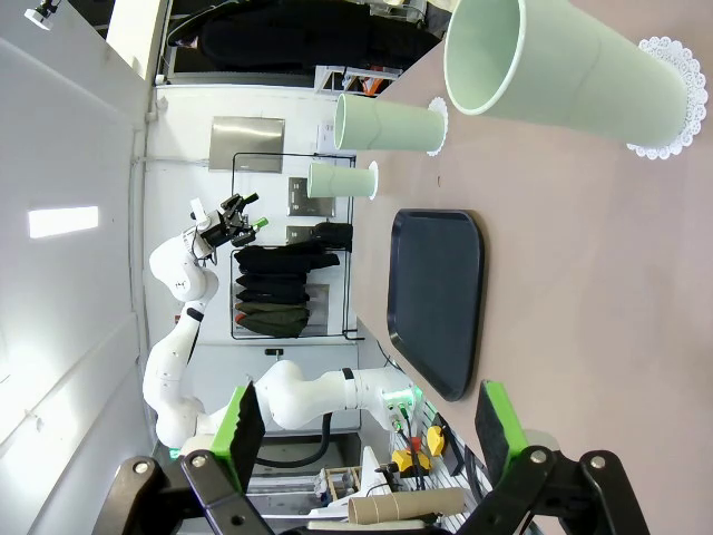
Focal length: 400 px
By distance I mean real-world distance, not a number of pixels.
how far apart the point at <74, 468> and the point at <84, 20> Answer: 123.2in
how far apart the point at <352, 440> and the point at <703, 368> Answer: 202.3in
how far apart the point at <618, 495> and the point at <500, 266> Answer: 15.5in
